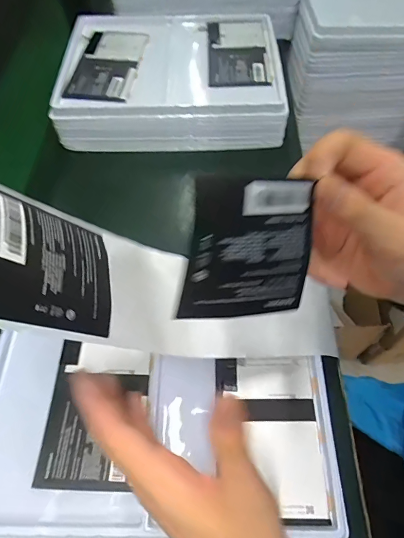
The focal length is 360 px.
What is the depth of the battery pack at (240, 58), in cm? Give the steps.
Edge pixels: (239, 21), (239, 86)
Real size ≈ 10.1 cm
Size in the image = 86 - 21 = 65 px
Distance = focal length · real size / size in the image = 360 · 10.1 / 65 = 55.9 cm
